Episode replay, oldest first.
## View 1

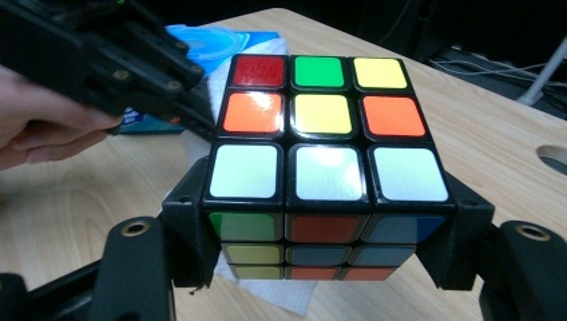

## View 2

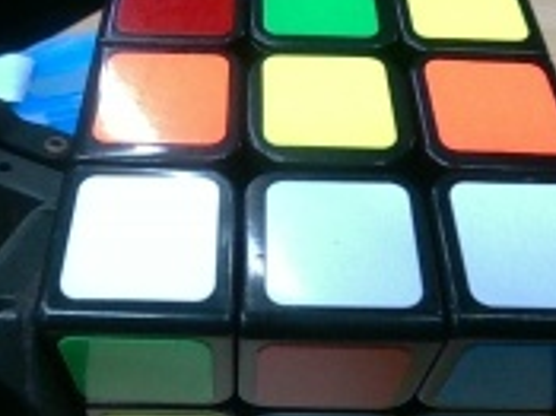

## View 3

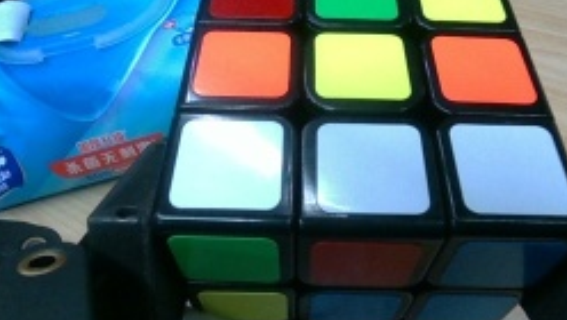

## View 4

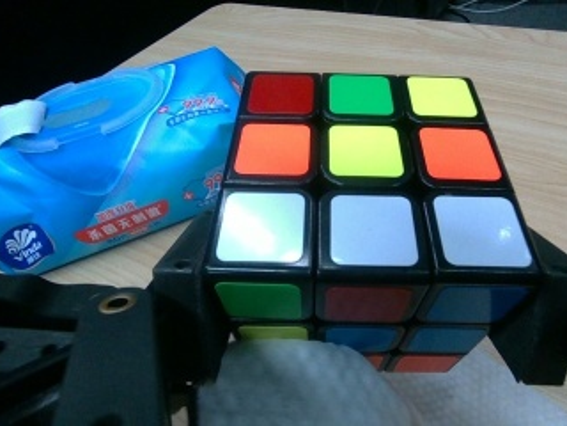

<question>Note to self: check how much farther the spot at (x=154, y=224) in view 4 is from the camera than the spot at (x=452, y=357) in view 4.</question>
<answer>~0.168 meters</answer>
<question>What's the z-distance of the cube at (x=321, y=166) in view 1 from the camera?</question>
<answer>~0.071 meters</answer>
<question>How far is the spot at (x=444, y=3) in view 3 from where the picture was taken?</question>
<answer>~0.090 meters</answer>
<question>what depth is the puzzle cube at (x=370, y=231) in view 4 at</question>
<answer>~0.071 meters</answer>
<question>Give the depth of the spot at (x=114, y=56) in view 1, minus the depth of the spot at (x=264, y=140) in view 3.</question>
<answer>0.053 meters</answer>
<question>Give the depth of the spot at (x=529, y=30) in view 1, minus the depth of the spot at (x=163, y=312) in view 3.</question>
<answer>1.531 meters</answer>
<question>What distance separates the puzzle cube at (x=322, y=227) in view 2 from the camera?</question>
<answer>~0.072 meters</answer>
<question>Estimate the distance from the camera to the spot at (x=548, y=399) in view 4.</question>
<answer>~0.150 meters</answer>
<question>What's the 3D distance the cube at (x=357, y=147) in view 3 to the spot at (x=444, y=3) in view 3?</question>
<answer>~0.037 meters</answer>
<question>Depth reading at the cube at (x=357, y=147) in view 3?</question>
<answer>~0.072 meters</answer>
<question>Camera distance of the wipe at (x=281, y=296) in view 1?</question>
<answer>~0.191 meters</answer>
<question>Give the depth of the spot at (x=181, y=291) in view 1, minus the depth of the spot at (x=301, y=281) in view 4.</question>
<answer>0.123 meters</answer>
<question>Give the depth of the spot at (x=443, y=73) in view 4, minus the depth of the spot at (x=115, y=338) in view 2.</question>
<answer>0.258 meters</answer>
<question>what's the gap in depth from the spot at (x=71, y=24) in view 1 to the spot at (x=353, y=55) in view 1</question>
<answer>~0.345 meters</answer>
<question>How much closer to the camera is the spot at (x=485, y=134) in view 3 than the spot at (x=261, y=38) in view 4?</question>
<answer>0.385 meters</answer>
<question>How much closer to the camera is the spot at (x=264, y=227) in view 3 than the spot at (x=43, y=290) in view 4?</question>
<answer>0.028 meters</answer>
